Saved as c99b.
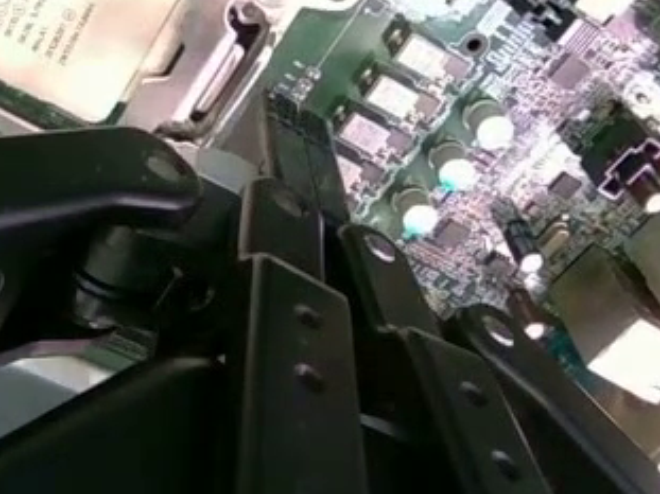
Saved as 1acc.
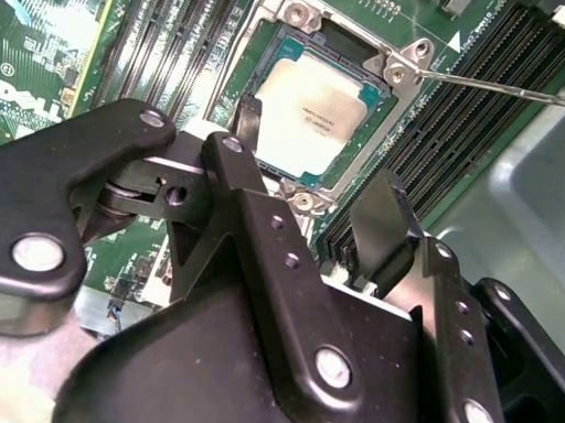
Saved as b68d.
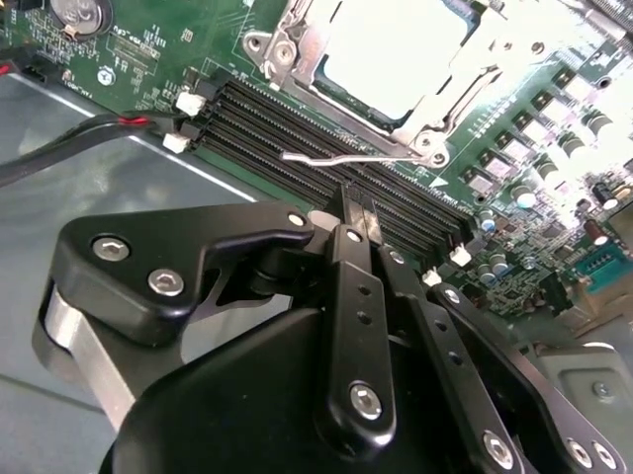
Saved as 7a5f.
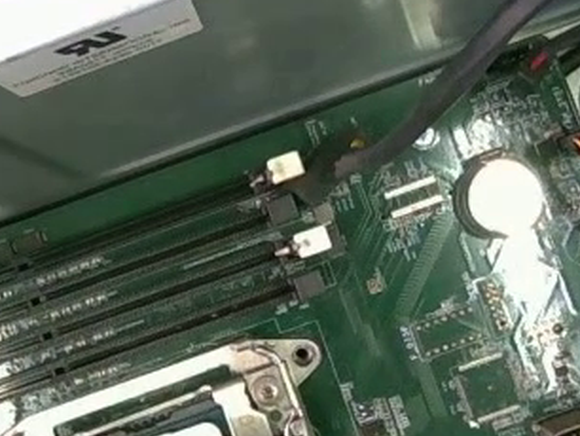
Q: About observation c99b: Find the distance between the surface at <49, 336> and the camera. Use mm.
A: 105 mm
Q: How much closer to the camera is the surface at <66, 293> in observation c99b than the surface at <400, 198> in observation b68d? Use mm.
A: 87 mm
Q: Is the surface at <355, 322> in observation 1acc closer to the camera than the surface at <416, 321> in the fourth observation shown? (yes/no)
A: yes
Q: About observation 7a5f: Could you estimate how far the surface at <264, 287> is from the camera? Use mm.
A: 208 mm
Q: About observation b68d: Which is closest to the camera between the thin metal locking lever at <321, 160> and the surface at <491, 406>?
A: the surface at <491, 406>
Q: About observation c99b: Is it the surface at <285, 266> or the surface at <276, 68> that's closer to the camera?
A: the surface at <285, 266>
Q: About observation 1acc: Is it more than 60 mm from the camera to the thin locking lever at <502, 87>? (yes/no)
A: yes
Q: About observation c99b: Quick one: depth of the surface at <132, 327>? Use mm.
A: 110 mm
